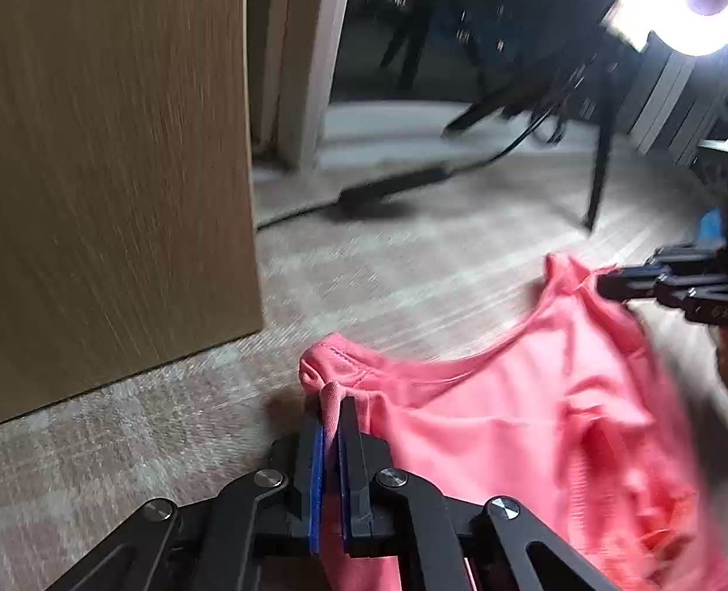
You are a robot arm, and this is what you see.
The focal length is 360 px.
**Question:** Depth-wise, point (262,453) or point (509,367): which comes first? Tell me briefly.
**Answer:** Going with point (262,453).

**Question:** Can you tell me whether point (471,452) or point (412,31) is closer to the camera? Answer in a sentence.
**Answer:** Point (471,452) is nearer.

**Question:** Say which is more distant from the camera: point (387,310) or point (90,330). Answer in a sentence.
**Answer:** That would be point (387,310).

**Question:** How far from the camera would you say point (398,123) is? Roughly is fine. Tell me briefly.
**Answer:** Somewhere near 31 centimeters.

**Question:** How far off is point (398,123) from point (90,330)? Roughly is fine. Tell me briefly.
**Answer:** roughly 30 centimeters

